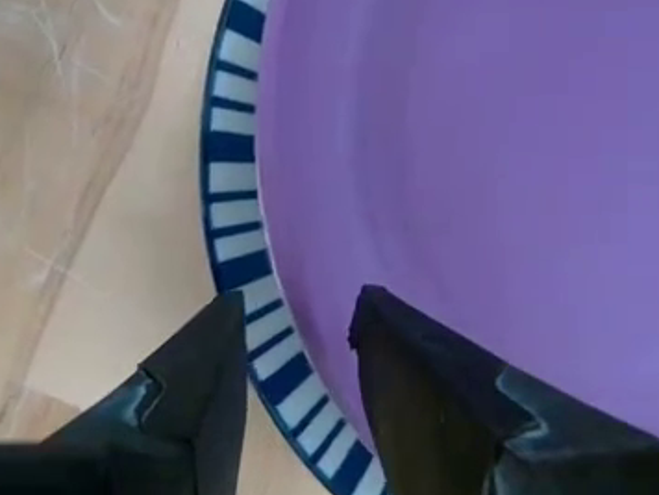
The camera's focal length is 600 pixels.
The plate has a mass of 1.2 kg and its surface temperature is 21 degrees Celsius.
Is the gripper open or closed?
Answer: The gripper is open, with a gap between its two fingers.
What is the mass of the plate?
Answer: The mass of the plate is 1.2 kg.
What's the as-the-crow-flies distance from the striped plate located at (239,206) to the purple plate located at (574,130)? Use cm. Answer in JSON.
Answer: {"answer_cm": 8.6}
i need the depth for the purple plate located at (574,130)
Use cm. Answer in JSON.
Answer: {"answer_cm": 15.5}
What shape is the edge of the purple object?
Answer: Its edge is curved, as on something round.
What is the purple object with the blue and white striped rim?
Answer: A plate
